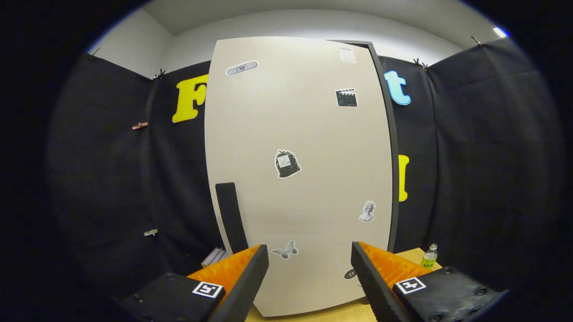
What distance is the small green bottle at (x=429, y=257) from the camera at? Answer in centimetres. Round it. 41 centimetres
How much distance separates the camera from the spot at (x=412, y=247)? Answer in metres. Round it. 0.90 metres
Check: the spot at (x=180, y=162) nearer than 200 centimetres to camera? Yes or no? yes
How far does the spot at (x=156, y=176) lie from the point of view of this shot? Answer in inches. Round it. 32 inches
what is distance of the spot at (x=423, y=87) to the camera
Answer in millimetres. 856 millimetres
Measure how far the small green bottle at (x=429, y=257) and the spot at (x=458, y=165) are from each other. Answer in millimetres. 716 millimetres
